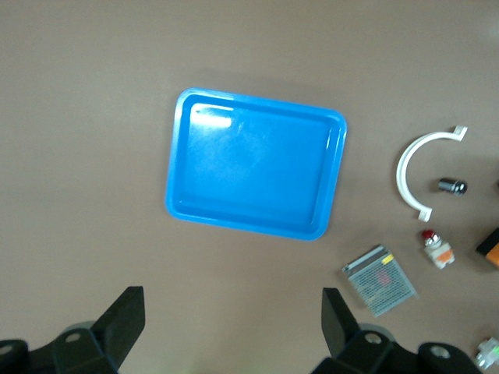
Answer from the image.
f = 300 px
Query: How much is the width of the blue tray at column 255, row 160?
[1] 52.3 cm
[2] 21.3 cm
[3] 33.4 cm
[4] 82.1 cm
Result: [3]
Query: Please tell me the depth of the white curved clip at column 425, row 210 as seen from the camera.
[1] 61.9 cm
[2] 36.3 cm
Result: [1]
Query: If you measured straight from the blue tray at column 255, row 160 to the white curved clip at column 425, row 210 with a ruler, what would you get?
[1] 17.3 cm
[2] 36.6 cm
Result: [2]
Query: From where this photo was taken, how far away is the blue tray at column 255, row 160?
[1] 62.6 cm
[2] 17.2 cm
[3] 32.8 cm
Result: [1]
